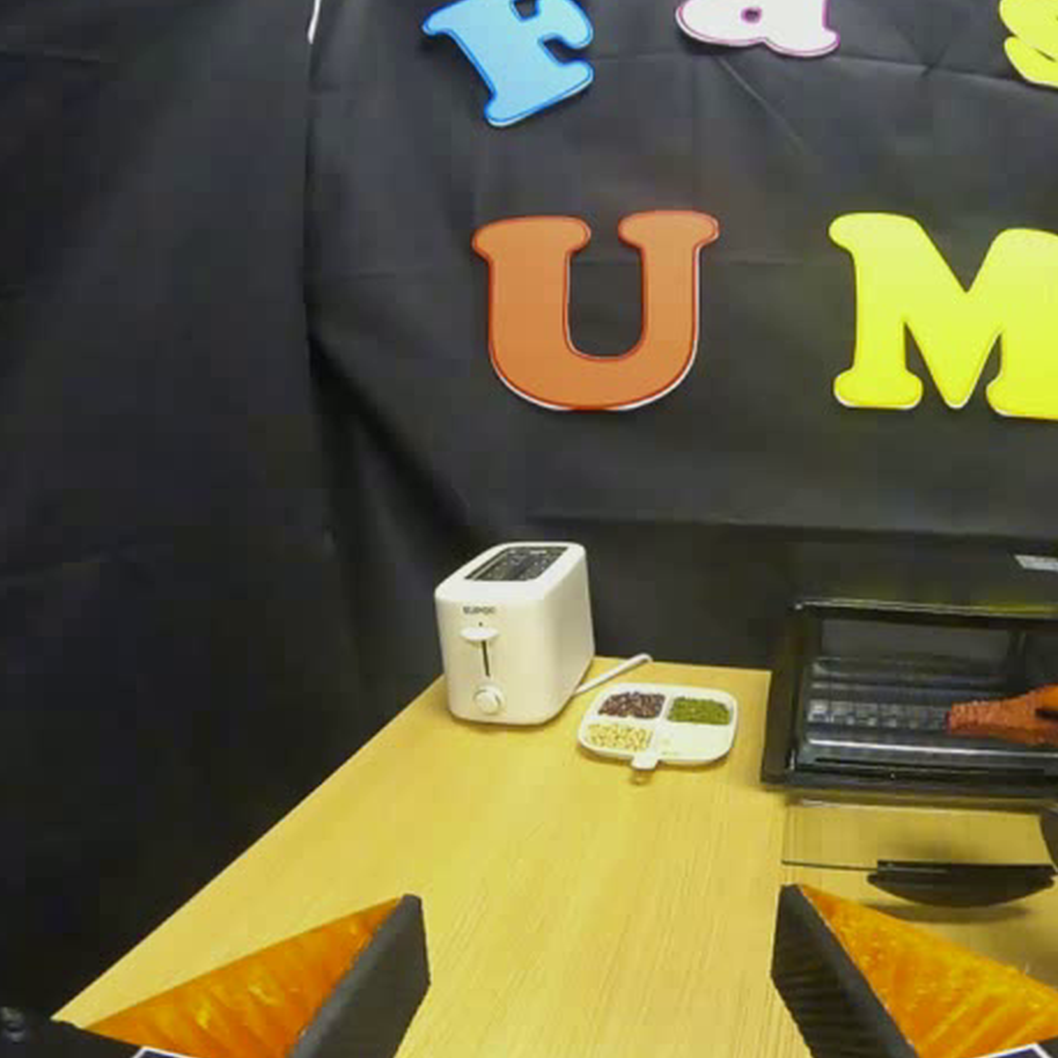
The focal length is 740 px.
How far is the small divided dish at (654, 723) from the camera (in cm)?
69.8
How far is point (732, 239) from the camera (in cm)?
78.6
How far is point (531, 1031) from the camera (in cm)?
35.0
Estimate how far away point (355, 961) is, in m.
0.11
